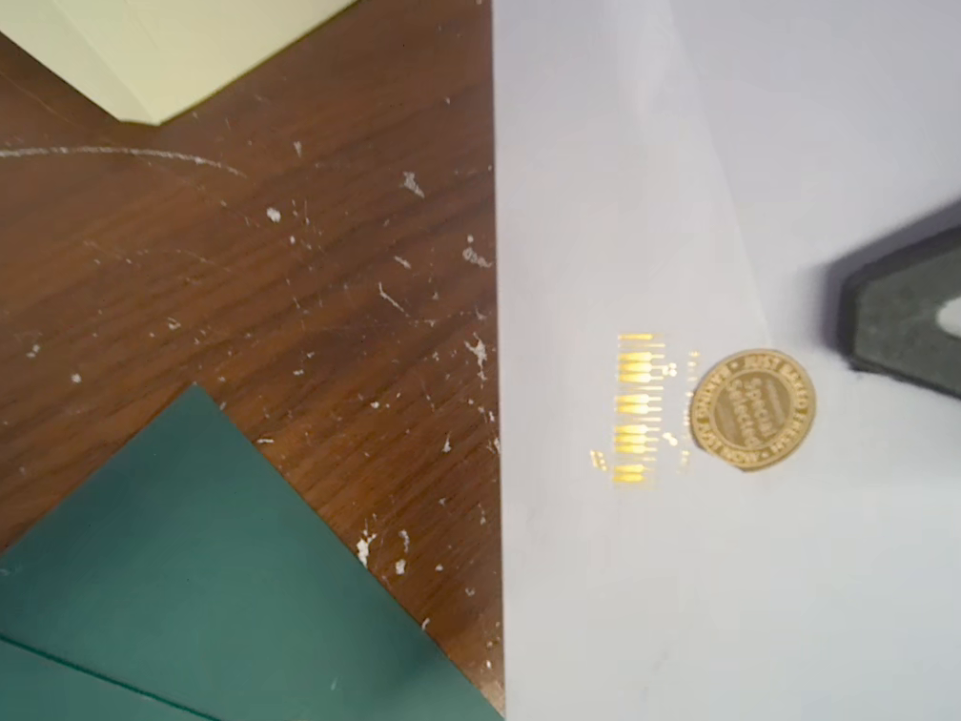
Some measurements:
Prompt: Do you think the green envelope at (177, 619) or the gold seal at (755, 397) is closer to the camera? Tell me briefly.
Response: Closer: the gold seal

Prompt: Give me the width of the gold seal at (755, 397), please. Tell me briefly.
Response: 2.4 cm

